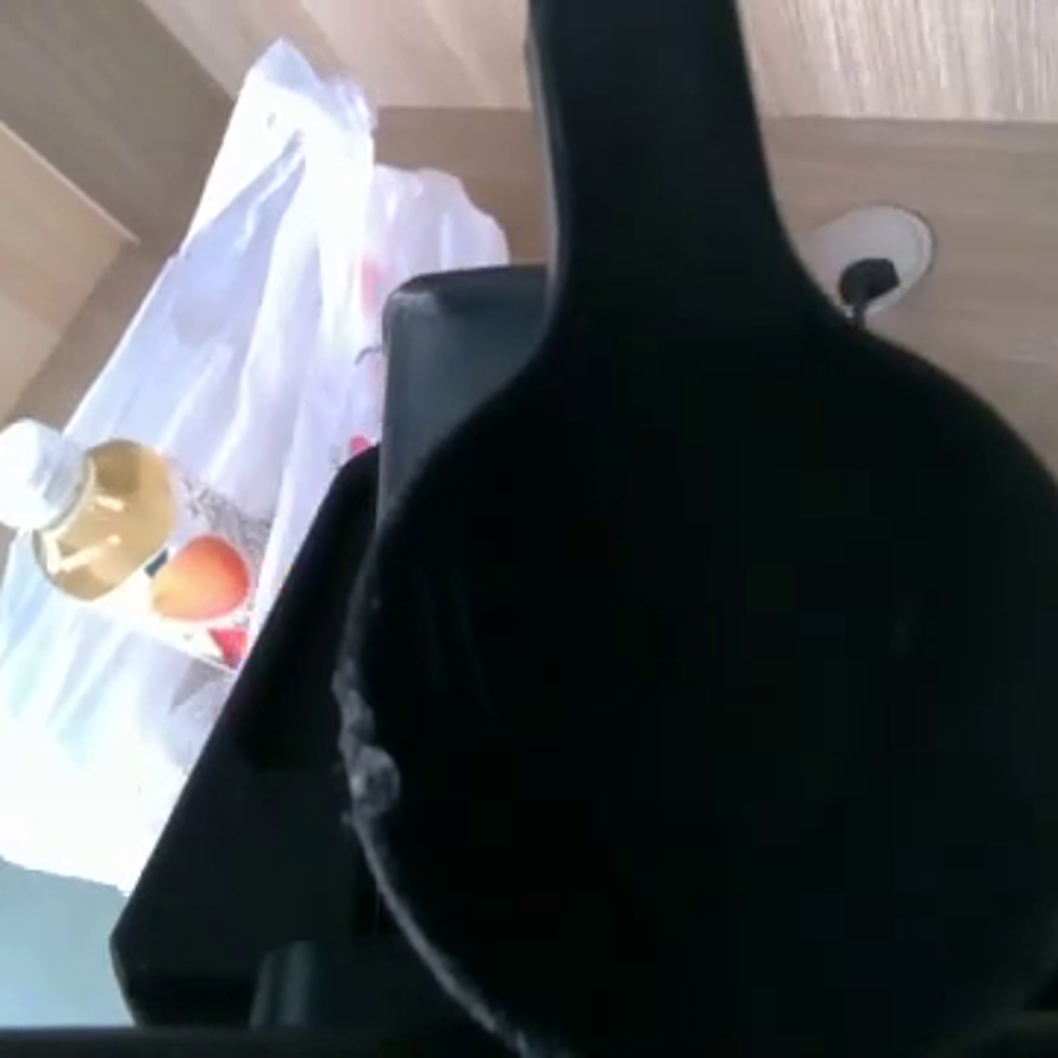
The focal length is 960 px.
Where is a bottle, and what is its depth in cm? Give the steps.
Position in the image: (148, 545)
Edge pixels: (90, 602), (160, 456)
Size in the image = √((160 − 90)² + (602 − 456)²) = 162 px
Physical size ≈ 6.6 cm
Depth = focal length × physical size ÷ size in the image = 960 × 6.6 ÷ 162 = 39.1 cm
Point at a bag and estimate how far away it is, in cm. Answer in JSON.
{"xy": [30, 730], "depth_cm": 45.8}
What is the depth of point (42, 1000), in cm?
141.2
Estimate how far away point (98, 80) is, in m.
0.708
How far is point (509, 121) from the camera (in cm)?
59.4
